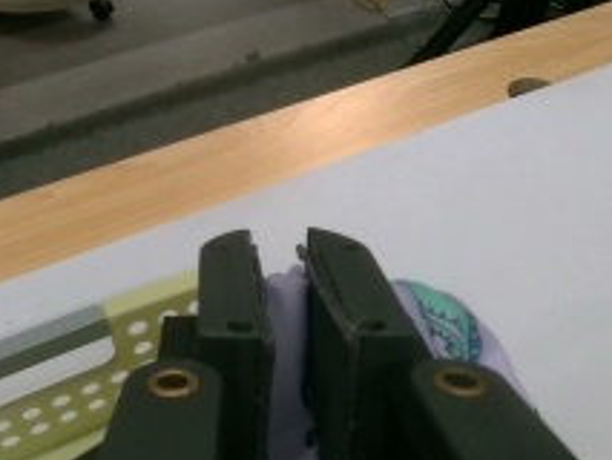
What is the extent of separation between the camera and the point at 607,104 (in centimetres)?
54.0

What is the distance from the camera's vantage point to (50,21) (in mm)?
1660

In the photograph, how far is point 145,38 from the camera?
5.350 ft

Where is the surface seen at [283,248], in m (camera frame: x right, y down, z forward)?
(-0.016, 0.012, 0.413)

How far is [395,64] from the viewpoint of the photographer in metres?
1.624

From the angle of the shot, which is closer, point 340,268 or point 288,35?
point 340,268

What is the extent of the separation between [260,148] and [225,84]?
106.8 cm

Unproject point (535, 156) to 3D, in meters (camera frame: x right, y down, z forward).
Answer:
(0.167, -0.054, 0.491)

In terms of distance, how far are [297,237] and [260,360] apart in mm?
342

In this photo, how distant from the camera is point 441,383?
0.072 m

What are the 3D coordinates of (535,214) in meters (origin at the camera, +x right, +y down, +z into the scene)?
(0.154, -0.010, 0.452)

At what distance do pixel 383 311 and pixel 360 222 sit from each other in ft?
1.153

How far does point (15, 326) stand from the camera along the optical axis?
0.354 meters

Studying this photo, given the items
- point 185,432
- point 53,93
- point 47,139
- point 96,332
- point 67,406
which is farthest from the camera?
point 53,93

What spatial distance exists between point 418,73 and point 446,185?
166 mm

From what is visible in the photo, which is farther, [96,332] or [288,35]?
[288,35]

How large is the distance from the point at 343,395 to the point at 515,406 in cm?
2.1

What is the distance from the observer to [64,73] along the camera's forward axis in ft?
4.954

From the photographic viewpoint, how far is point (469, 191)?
0.462 metres

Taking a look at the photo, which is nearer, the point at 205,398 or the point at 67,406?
the point at 205,398

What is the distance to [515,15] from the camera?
1.594m

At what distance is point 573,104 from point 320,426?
0.510 meters

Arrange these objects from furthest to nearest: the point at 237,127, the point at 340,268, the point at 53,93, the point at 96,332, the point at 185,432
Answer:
the point at 53,93
the point at 237,127
the point at 96,332
the point at 340,268
the point at 185,432
